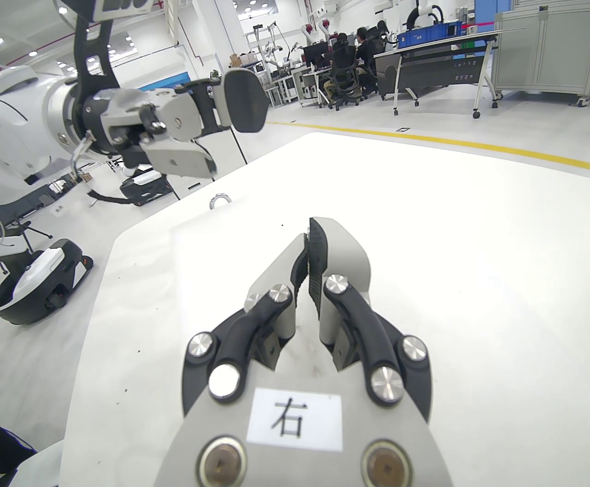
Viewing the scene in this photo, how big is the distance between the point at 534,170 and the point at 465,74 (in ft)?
9.835

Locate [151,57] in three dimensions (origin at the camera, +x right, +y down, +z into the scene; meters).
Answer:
(-3.409, -4.045, 4.614)

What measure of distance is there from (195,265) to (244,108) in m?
0.226

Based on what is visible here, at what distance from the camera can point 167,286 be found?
306mm

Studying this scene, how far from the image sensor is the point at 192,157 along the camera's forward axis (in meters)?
0.142

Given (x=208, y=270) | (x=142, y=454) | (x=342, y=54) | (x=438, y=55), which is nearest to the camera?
(x=142, y=454)

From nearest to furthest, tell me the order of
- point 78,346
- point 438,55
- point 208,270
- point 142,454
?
point 142,454 < point 208,270 < point 78,346 < point 438,55

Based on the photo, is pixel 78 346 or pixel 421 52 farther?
pixel 421 52

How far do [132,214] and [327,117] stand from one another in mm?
3546

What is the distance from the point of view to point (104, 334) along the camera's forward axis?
0.271 m

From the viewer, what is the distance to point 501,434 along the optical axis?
102 millimetres

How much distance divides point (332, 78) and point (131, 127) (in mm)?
5210

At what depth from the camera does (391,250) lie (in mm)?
224

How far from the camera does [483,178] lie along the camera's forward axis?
261mm

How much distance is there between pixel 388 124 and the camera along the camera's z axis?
2715mm

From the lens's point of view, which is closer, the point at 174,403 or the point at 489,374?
the point at 489,374

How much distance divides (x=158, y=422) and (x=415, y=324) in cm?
22.2

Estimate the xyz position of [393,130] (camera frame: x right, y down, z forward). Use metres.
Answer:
(1.107, -1.207, 2.528)

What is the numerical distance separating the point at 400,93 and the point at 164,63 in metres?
5.305

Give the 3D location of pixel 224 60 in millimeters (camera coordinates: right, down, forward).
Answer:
(-1628, -3789, 4545)

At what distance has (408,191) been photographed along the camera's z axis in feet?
0.942

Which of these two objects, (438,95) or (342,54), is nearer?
(438,95)

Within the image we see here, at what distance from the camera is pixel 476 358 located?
0.437 ft
